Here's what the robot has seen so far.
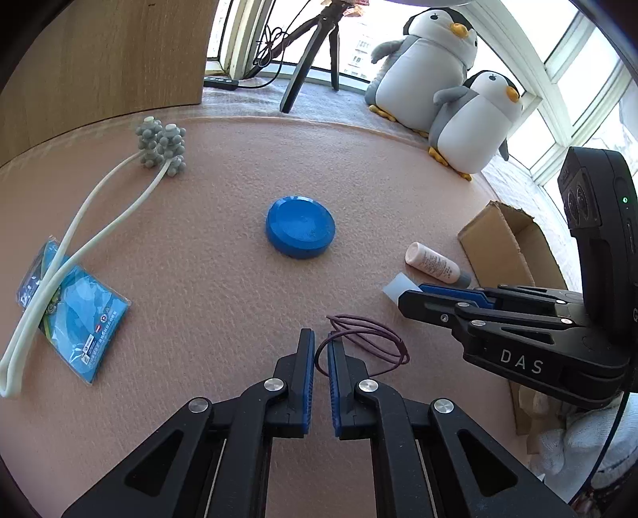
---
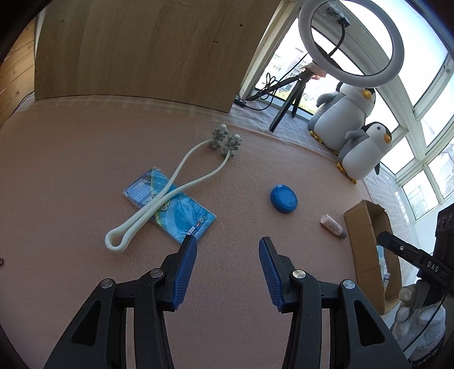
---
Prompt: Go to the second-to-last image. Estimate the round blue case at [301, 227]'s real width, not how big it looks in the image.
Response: Best guess: 5.1 cm.

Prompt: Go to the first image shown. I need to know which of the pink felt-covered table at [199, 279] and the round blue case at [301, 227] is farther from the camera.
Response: The round blue case is further.

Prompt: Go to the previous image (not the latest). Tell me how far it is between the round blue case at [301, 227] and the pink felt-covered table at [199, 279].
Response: approx 7.6 cm

